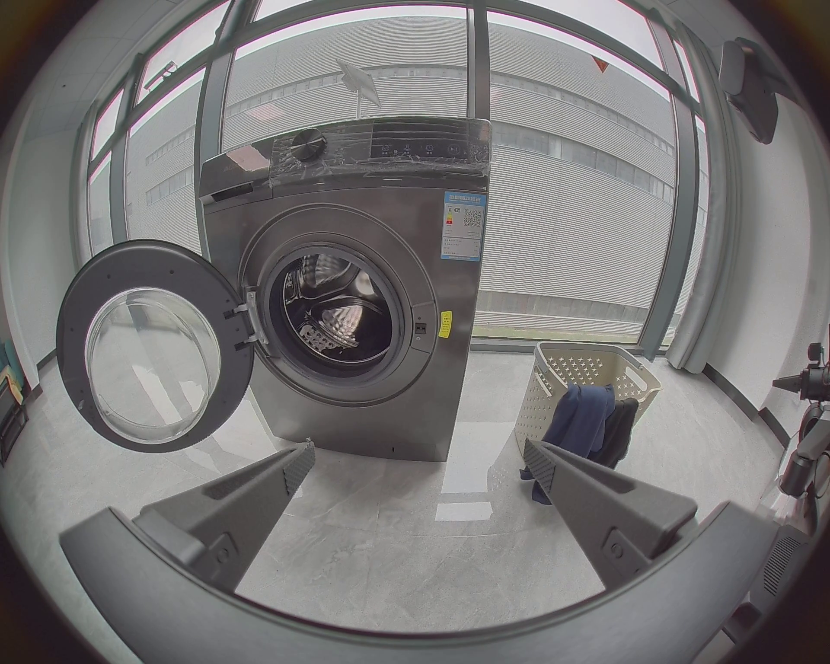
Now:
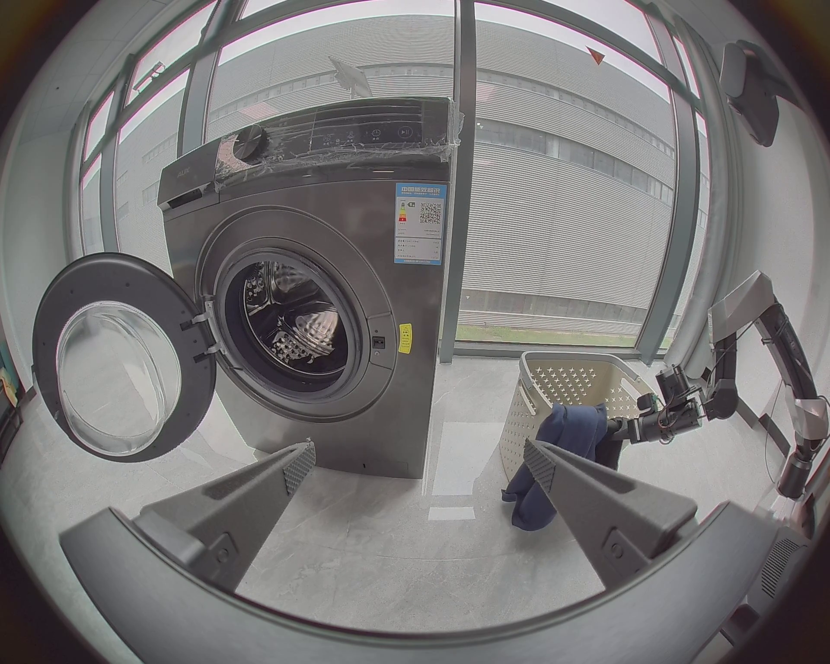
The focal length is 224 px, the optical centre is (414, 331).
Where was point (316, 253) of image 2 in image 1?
[369, 248]
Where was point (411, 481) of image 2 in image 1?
[436, 464]
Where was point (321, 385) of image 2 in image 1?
[359, 371]
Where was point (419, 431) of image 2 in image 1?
[449, 412]
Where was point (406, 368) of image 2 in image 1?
[443, 352]
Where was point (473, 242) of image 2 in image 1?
[485, 243]
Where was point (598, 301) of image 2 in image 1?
[602, 298]
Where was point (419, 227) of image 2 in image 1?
[463, 229]
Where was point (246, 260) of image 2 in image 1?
[298, 253]
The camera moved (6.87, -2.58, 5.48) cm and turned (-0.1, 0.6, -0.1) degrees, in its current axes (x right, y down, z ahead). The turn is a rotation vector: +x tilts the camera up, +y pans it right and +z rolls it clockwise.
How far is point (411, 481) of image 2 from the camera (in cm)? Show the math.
Same point in image 1: (436, 464)
Lens distortion: too large to triangulate
Depth ≈ 59.3 cm
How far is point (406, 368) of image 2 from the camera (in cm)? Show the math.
Same point in image 1: (443, 352)
Lens distortion: small
With the camera's turn undone = (443, 352) rotated by (0.1, -0.6, 0.1) degrees = (441, 352)
Disparity in x = 441 - 406 = 35 px
Pixels from centre = 441 - 414 = 27 px
Depth = (focal length * move right - pixels from centre * move ahead) / disparity = (224 * 6.87 - 27 * 5.48) / 35 = (1538.88 - 147.96) / 35 = 1390.92 / 35 = 39.7 cm
